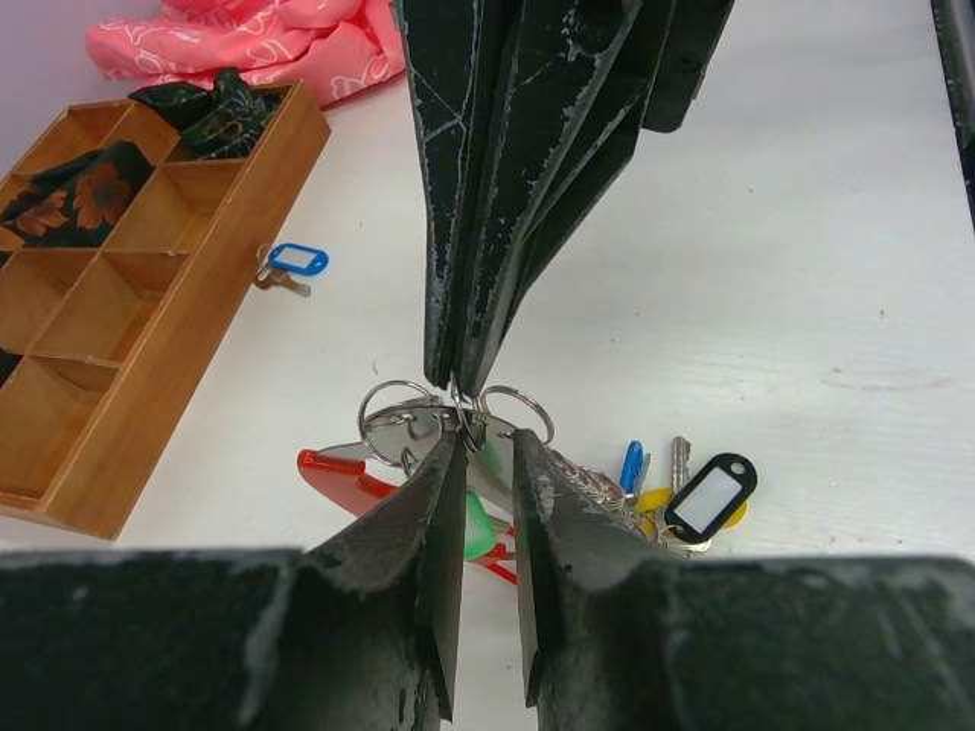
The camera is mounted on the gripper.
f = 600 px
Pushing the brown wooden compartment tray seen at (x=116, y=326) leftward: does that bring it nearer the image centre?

No

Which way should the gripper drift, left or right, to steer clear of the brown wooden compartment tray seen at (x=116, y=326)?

Right

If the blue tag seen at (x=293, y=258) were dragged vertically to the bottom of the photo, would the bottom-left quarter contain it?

Yes

